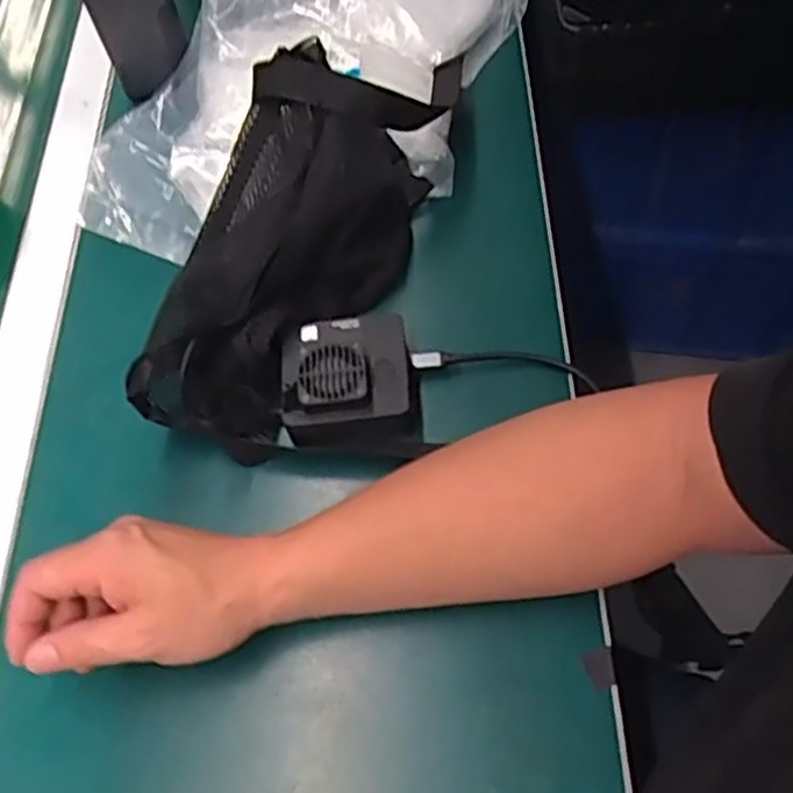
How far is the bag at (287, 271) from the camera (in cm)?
52.4
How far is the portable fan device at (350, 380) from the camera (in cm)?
49.7
